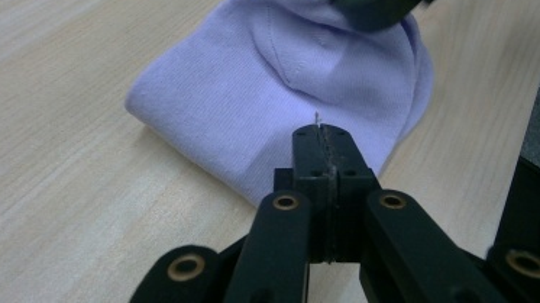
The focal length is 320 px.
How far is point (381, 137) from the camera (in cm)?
11.4
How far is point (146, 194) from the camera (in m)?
0.10
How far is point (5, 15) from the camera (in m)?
0.12
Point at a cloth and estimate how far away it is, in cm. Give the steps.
Location: (277, 86)
Opposite edges: (205, 17), (390, 153)
Size in the image = √((390 - 205)² + (153 - 17)²) = 230 px
Real size ≈ 8.6 cm
Distance from the camera = focal length · real size / size in the image = 320 · 8.6 / 230 = 12.0 cm
